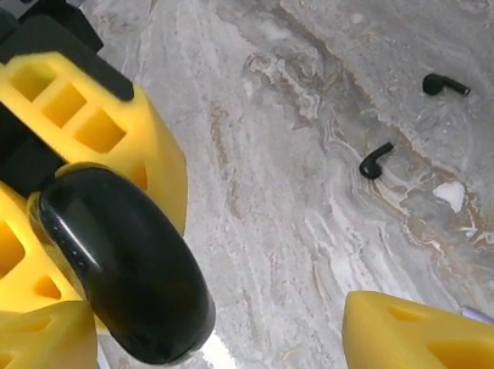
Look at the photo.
In the camera image, with column numbers increasing leftward, does the marble at pixel (283, 14) have a larger or smaller column number than the gripper?
Smaller
Reading across the image the way English is read, which one comes earlier, the marble at pixel (283, 14) or the black earbud at pixel (371, 169)?
The marble
